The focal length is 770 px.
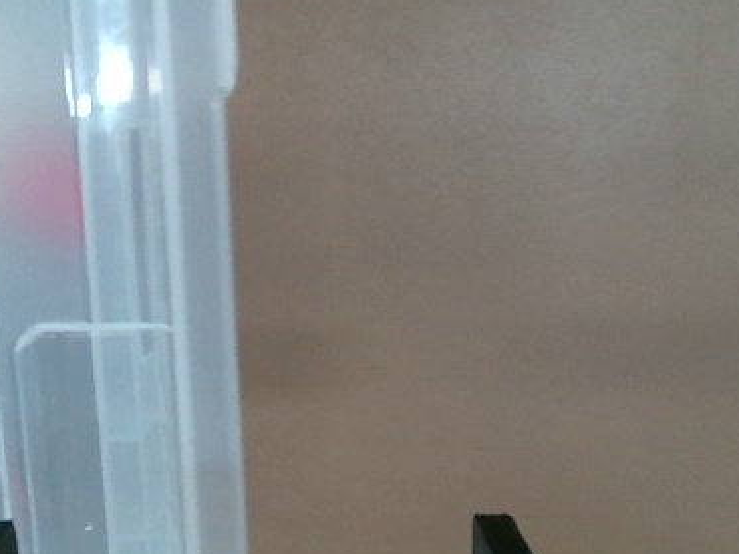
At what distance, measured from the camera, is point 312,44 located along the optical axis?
0.336 m

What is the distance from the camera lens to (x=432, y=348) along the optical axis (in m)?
0.369

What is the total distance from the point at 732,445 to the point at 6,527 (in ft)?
1.145

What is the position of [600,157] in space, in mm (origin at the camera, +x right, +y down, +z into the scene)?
(104, -54, 356)

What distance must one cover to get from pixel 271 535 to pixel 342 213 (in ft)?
0.537

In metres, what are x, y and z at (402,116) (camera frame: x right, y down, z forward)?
(0.014, -0.072, 0.346)

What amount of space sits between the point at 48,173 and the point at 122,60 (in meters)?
0.039

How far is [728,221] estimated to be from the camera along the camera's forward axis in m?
0.367

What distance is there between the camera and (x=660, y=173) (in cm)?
36.0

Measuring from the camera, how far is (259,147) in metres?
0.343

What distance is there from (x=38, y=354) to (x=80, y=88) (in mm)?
78

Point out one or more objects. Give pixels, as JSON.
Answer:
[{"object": "clear box", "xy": [142, 167]}]

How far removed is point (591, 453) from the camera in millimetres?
385

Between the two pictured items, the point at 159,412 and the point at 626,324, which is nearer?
the point at 159,412

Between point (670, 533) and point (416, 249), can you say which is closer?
point (416, 249)

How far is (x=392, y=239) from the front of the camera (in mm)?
357

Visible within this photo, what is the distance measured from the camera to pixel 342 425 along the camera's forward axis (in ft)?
1.225

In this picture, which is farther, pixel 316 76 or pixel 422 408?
pixel 422 408
